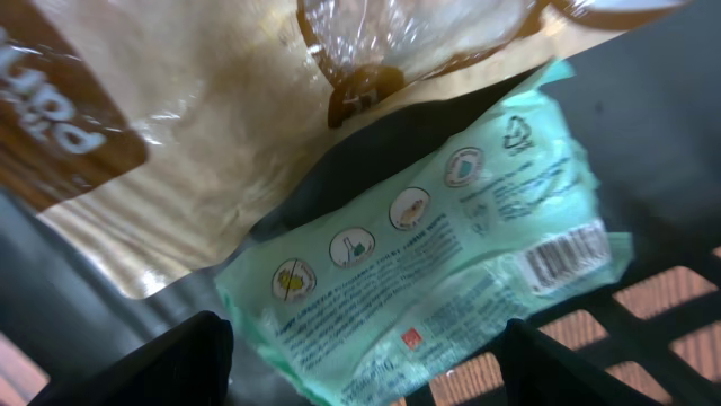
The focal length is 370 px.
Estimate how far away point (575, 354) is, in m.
0.07
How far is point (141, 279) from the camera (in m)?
0.13
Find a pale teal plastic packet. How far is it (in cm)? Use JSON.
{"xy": [374, 294], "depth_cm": 11.3}
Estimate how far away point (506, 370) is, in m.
0.09
